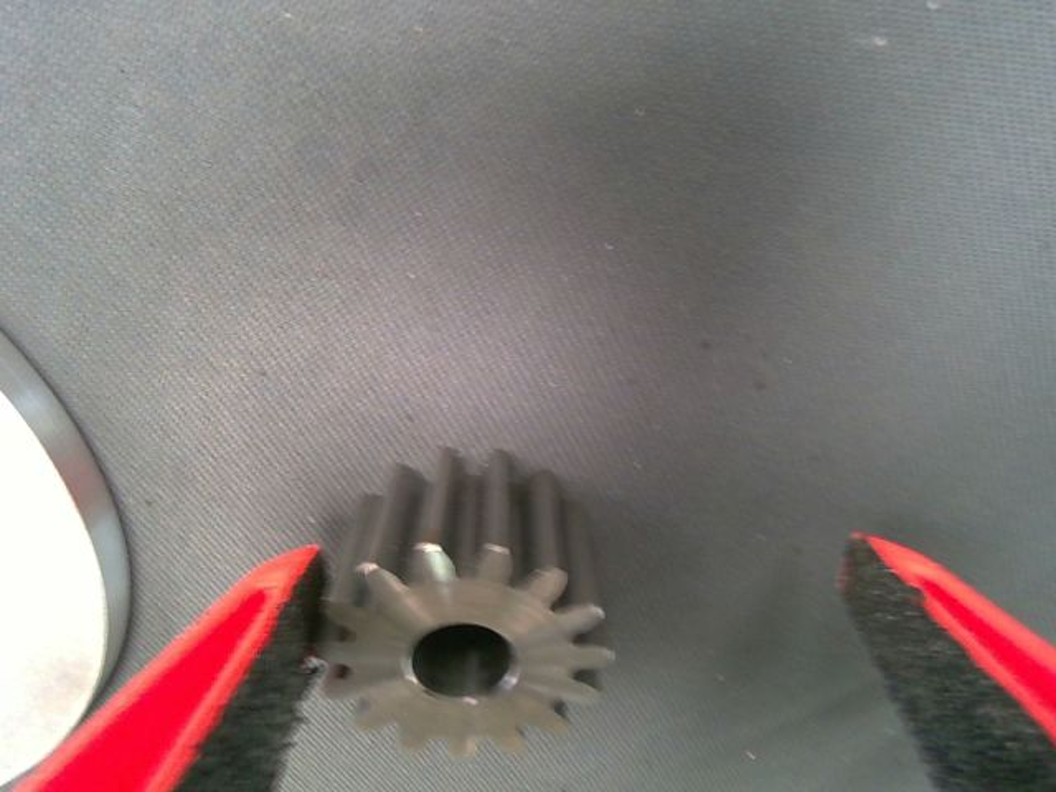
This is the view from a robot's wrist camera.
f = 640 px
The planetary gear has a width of 3.4 cm.
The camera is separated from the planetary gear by 8.6 cm.
